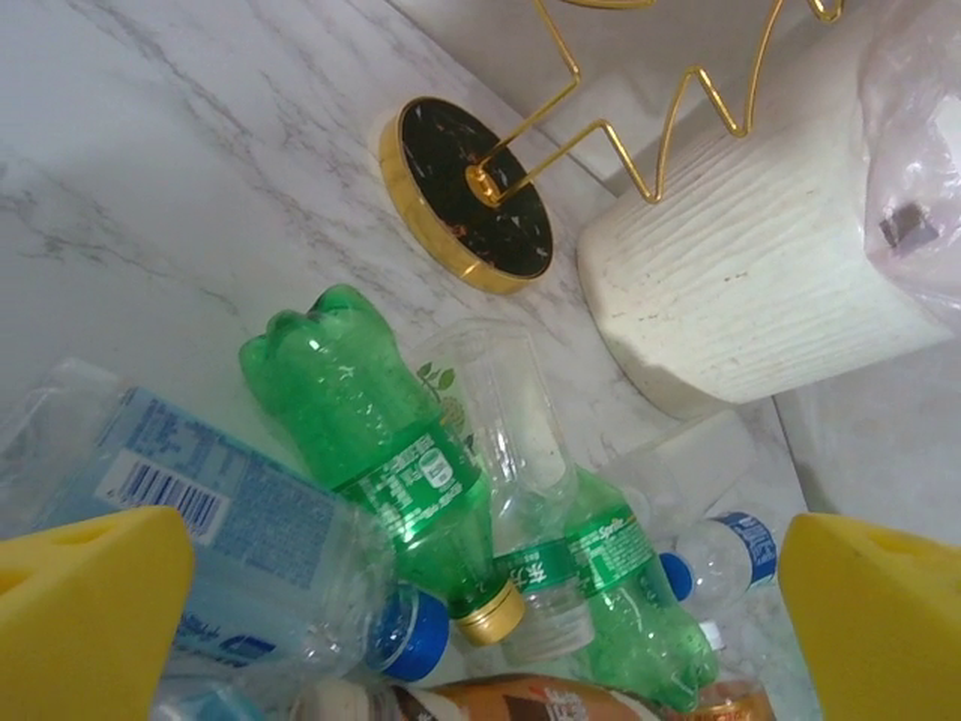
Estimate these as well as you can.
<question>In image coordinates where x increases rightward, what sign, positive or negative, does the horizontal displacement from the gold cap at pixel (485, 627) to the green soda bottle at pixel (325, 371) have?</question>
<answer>negative</answer>
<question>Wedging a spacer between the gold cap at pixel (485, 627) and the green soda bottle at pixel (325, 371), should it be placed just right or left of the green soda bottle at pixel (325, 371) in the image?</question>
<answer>right</answer>
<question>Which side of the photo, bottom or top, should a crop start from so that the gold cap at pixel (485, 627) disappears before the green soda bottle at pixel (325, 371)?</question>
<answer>bottom</answer>
